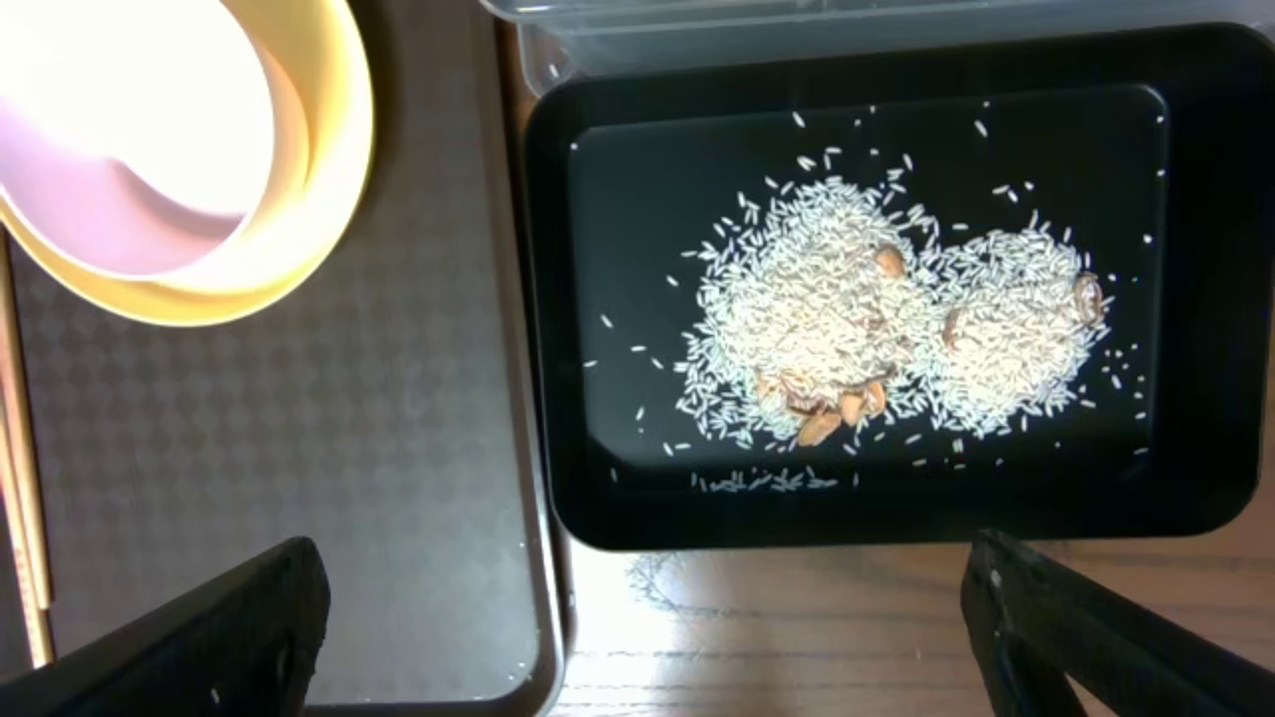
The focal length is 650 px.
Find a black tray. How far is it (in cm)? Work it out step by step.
Location: (1126, 106)
Endpoints: (896, 55), (910, 540)
Size in pixels = √((910 − 896)² + (540 − 55)²) = 485 px
Actual size ≈ 19.3 cm
Distance = focal length × actual size / size in pixels = 650 × 19.3 / 485 = 25.9 cm
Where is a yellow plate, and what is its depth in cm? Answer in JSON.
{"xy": [303, 28], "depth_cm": 27.5}
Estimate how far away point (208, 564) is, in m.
0.325
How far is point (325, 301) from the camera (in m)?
0.300
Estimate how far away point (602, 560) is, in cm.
31.1
